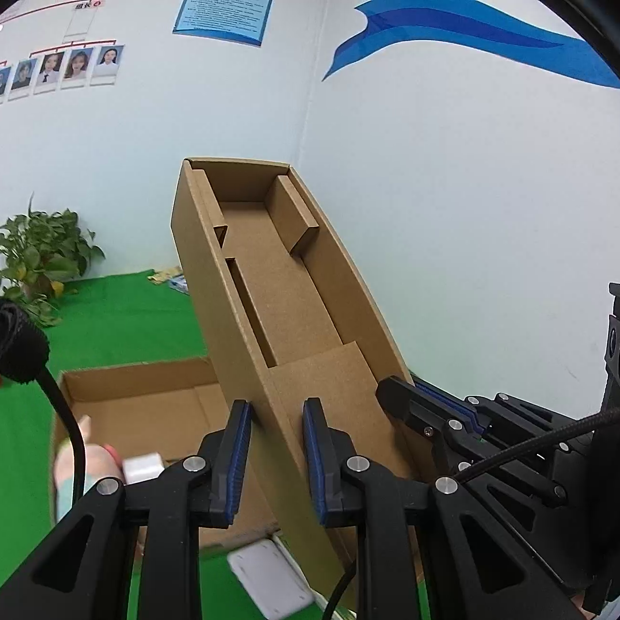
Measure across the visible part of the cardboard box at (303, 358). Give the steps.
Physical size ≈ 10.1 cm
Edge pixels: (222, 391), (385, 325)
Size in the image = sqrt((385 - 222)^2 + (391 - 325)^2) = 176 px
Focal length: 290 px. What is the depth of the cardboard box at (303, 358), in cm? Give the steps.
Distance = focal length * physical size / size in the image = 290 * 10.1 / 176 = 16.6 cm
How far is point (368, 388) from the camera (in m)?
0.167
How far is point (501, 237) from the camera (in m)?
0.521
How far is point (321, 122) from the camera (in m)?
1.018
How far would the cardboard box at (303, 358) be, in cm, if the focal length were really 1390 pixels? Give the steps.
Distance = focal length * physical size / size in the image = 1390 * 10.1 / 176 = 79.8 cm
